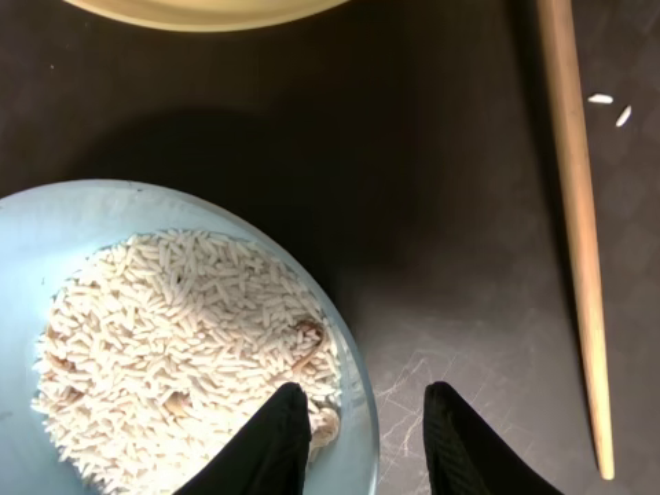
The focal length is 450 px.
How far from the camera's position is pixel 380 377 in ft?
0.473

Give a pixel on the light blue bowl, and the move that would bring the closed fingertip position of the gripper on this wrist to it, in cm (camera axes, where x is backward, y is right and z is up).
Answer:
(0, 303), offset (-3.2, -9.5, 1.9)

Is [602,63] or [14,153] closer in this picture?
[602,63]

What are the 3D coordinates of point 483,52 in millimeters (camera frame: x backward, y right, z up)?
(-130, 46, 58)

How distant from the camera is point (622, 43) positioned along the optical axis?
0.126 m

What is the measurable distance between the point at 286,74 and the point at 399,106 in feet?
0.117

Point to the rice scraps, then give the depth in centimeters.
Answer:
[165,343], 13.8 centimeters

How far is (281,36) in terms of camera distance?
0.447 feet

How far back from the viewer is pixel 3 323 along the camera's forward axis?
131 mm

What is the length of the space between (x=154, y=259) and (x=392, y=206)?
7.4 cm

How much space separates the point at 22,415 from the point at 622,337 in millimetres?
187

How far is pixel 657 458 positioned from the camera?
0.453 feet

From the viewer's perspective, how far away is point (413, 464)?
0.147 m

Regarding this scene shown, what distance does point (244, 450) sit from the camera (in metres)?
0.066

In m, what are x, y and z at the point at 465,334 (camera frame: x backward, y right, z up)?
(-0.140, 0.044, -0.028)

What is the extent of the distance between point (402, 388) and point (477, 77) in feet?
0.329

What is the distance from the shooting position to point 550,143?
0.131m
